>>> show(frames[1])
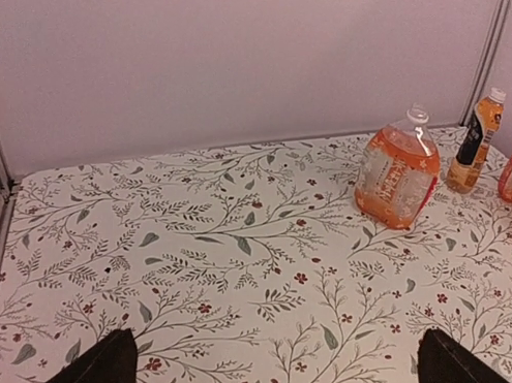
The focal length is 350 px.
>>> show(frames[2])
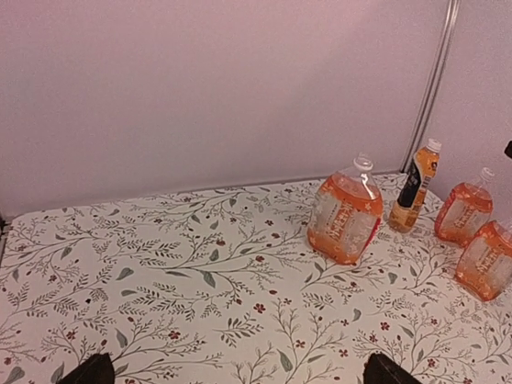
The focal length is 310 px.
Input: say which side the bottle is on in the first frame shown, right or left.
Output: right
